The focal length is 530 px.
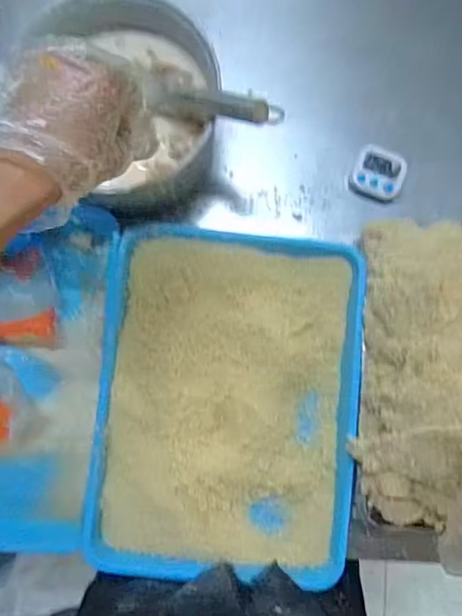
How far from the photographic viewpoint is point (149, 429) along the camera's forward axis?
0.625m

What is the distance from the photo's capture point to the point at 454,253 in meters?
0.599

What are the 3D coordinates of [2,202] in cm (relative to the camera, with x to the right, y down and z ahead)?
(-14.3, -6.6, 33.8)

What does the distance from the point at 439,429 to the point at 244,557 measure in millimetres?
272

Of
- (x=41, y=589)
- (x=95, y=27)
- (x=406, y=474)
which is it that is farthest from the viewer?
(x=41, y=589)

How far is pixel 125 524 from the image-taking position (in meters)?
0.616

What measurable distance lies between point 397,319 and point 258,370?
17.7 cm

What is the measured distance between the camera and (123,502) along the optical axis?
620 millimetres

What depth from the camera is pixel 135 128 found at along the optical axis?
0.421 meters

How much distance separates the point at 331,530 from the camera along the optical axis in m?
0.626

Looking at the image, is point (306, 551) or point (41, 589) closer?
point (306, 551)

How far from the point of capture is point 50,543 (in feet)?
2.167

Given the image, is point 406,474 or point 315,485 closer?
point 406,474

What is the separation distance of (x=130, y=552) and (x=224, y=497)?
0.412ft

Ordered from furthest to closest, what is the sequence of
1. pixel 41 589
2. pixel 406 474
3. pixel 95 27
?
1. pixel 41 589
2. pixel 95 27
3. pixel 406 474

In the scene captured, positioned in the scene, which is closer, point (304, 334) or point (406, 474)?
point (406, 474)

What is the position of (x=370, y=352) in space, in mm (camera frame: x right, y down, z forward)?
(165, 53, 623)

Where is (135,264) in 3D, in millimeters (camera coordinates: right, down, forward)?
(-116, -52, 654)

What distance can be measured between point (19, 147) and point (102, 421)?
375mm

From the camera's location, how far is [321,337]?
668mm

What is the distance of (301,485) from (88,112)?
19.13 inches

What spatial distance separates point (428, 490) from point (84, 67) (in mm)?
523

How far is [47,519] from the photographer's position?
664mm
